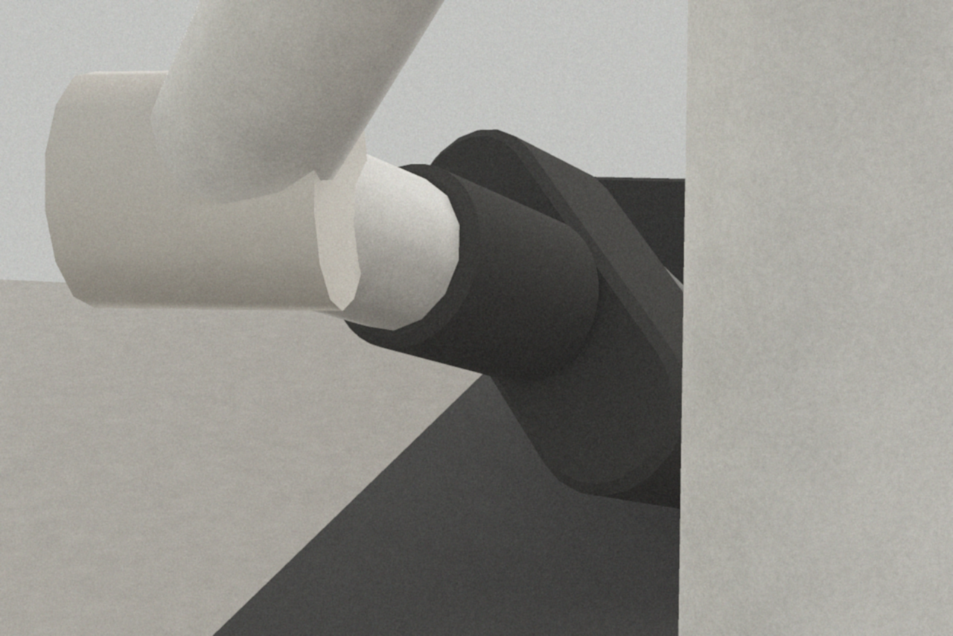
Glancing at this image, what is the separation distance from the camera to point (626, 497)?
44.1 cm

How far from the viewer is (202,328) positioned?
4.858 metres

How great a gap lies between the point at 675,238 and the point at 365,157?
0.981m

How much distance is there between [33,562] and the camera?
2.917 metres

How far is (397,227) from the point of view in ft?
1.207

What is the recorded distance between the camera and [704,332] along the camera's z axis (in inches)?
7.41

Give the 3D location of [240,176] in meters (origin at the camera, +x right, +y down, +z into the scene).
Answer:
(-0.051, -0.031, 0.310)

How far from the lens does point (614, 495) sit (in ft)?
1.425

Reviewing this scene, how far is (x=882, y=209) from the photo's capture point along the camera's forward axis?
17.1 cm

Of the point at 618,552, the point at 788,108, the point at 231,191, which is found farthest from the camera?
the point at 618,552

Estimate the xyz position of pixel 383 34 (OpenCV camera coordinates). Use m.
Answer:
(-0.018, -0.056, 0.280)

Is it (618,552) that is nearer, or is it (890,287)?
(890,287)

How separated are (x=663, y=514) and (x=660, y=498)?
1.251 feet

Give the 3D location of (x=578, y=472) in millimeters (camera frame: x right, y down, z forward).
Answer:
(31, 47, 436)

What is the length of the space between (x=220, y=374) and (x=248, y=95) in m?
4.053

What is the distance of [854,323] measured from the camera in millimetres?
174

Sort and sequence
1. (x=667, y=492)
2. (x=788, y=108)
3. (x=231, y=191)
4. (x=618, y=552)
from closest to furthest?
(x=788, y=108)
(x=231, y=191)
(x=667, y=492)
(x=618, y=552)

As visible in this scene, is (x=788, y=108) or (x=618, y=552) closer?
(x=788, y=108)

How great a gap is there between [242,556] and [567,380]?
101.48 inches

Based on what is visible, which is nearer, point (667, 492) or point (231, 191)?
point (231, 191)

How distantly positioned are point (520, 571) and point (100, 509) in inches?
103.13

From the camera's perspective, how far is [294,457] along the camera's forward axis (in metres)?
3.526

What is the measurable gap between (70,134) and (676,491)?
220 millimetres
